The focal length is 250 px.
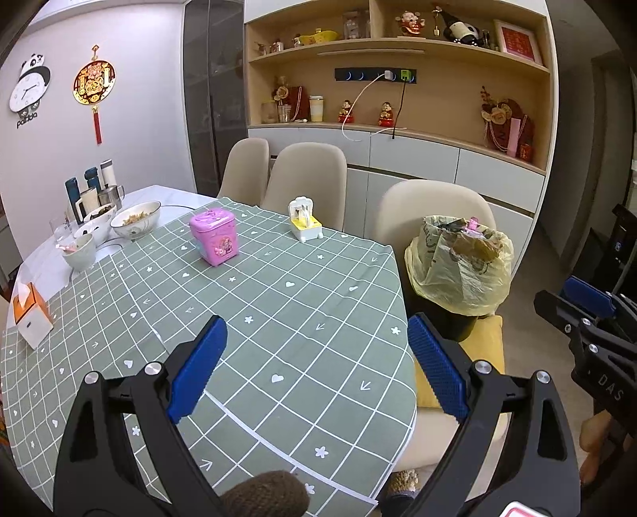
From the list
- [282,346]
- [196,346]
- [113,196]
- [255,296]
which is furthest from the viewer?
[113,196]

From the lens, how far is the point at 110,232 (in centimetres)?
60.5

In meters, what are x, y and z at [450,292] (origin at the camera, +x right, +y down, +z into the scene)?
(0.260, 0.075, 0.421)

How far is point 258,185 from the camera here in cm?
135.9

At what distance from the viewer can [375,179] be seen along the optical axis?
3.711 feet

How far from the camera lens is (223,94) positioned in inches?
54.27

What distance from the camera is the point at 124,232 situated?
1.712 feet

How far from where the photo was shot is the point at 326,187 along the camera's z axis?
41.69 inches

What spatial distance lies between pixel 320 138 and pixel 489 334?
114.6cm

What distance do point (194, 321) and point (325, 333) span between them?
20.4cm

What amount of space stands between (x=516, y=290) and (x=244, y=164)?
7.086 feet

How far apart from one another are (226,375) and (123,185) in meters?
2.012

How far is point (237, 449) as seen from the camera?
188 mm

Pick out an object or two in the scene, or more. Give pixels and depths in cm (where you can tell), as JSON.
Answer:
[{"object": "orange tissue box", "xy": [29, 313]}, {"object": "small yellow-and-white toy", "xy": [304, 224], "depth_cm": 54.1}, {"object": "green checked tablecloth", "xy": [278, 302], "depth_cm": 38.5}, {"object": "pink tin", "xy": [213, 237], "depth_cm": 42.5}, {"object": "yellow bag", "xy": [462, 266], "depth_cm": 40.5}]

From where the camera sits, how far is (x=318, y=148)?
1.052 meters

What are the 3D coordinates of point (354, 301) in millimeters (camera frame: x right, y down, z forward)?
(62, 75, 380)

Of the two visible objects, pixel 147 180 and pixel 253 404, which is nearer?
pixel 253 404

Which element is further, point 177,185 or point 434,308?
point 177,185
